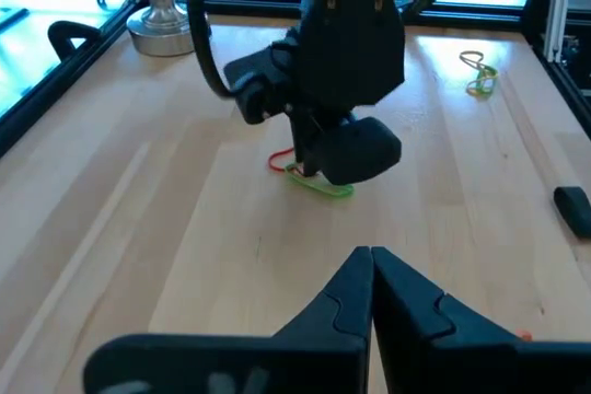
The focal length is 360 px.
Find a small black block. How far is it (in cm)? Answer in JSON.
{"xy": [571, 201], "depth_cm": 36.3}
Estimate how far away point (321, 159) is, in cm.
27.8
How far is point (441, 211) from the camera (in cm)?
37.1
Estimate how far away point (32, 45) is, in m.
2.38
